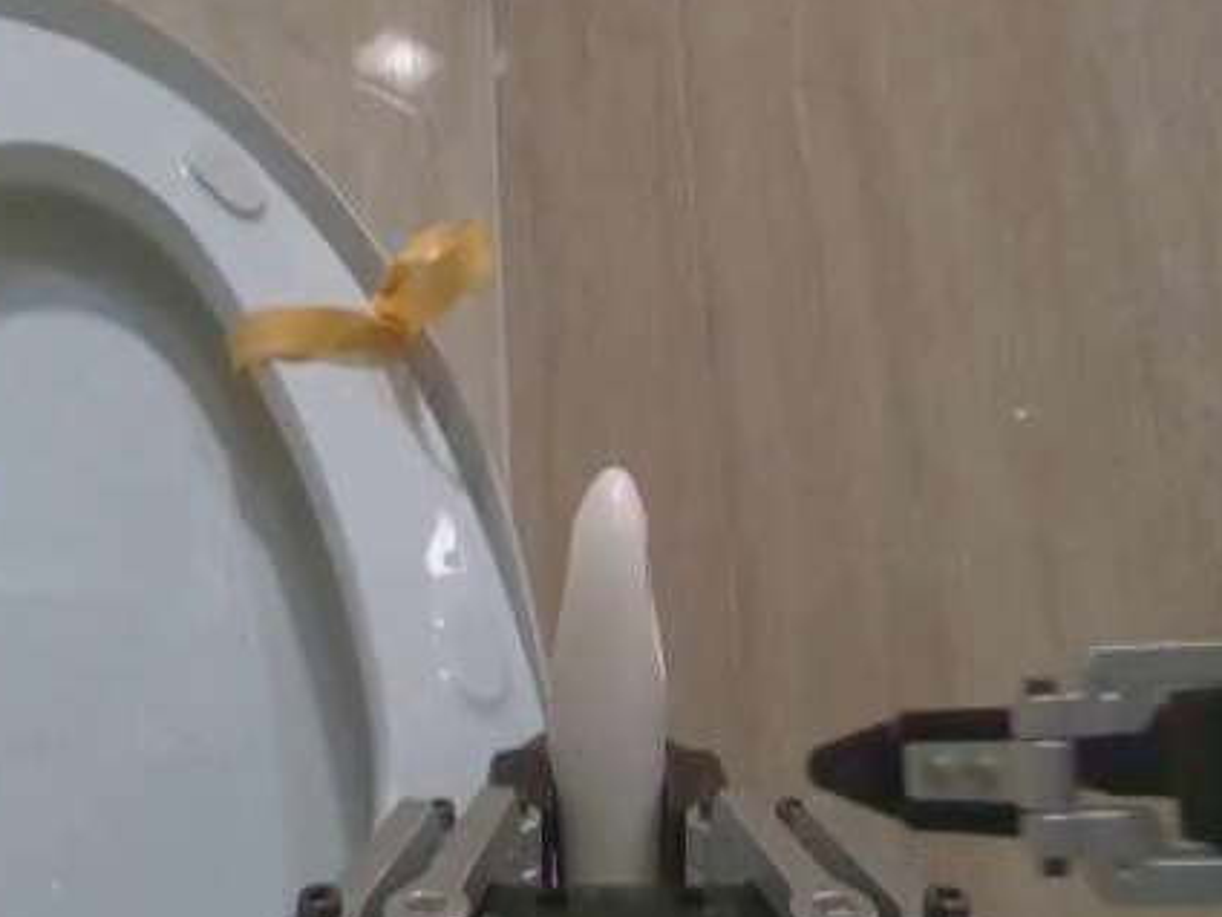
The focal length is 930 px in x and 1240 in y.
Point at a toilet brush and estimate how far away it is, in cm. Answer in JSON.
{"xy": [606, 661], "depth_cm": 17.5}
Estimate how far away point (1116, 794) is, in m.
0.185
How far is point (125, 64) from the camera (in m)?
0.465
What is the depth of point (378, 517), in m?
0.409
